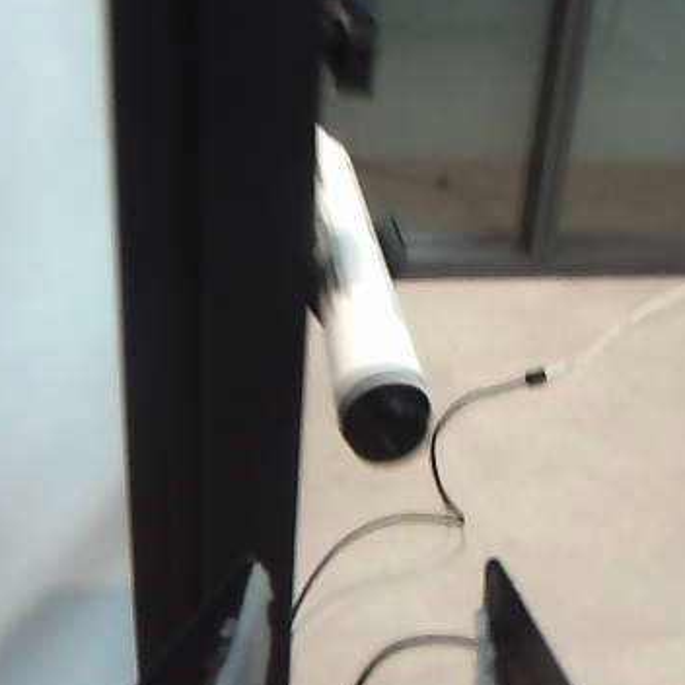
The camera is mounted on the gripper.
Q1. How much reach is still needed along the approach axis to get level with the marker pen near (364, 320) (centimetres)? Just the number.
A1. 6.5

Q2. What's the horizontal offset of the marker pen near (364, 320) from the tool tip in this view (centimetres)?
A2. 0.9 left

